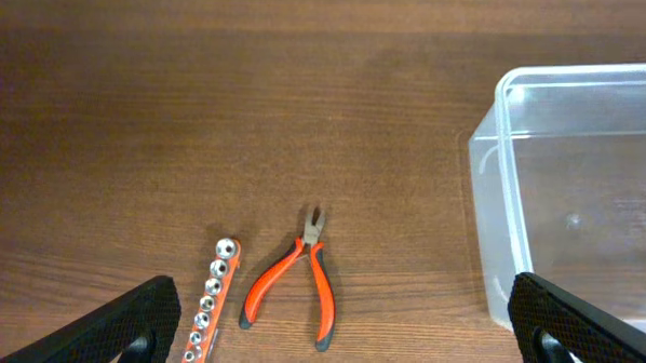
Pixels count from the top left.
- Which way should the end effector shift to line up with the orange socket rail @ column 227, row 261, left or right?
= left
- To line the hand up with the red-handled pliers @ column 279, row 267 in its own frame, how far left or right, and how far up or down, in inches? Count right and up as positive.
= [-2.1, -4.9]
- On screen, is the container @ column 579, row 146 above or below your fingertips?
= above
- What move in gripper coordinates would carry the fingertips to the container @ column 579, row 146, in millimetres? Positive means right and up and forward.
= [217, -51, 230]
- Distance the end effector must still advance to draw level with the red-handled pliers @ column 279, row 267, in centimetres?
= 15.0
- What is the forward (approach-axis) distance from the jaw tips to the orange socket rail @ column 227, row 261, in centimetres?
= 15.0
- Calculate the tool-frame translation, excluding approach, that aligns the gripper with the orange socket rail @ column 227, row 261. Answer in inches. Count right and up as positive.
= [-3.8, -4.7]
